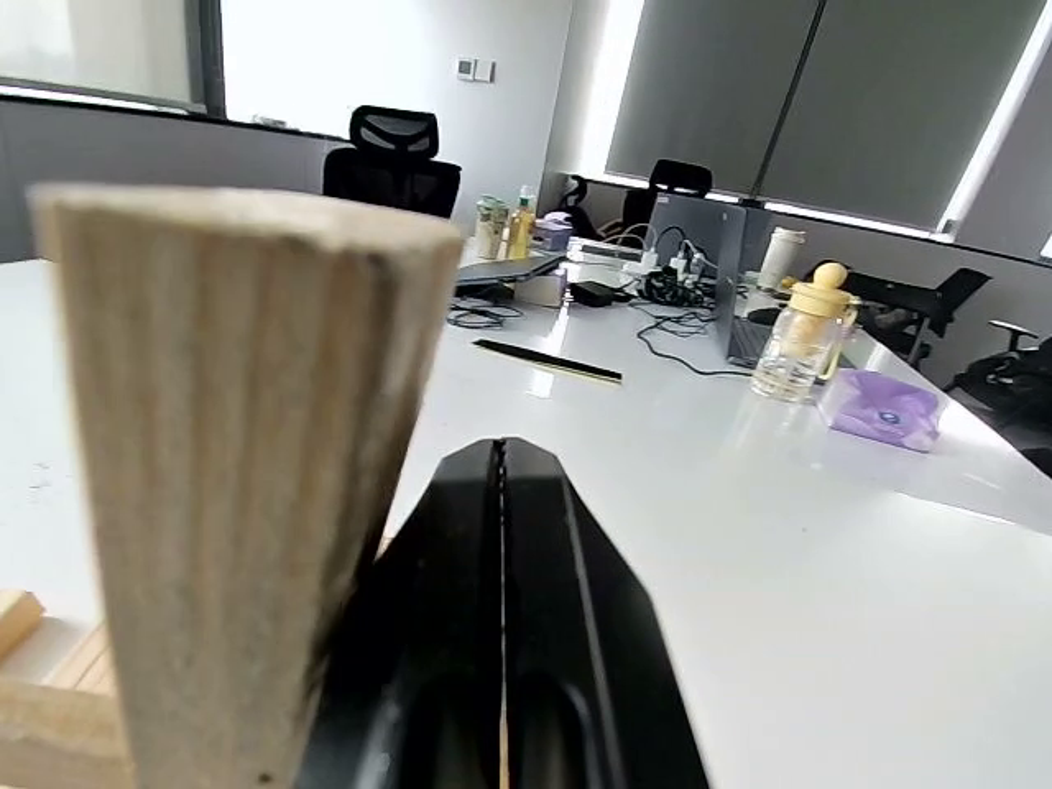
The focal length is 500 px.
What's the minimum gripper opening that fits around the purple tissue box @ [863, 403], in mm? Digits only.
83
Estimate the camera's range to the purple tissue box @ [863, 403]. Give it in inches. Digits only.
25.3
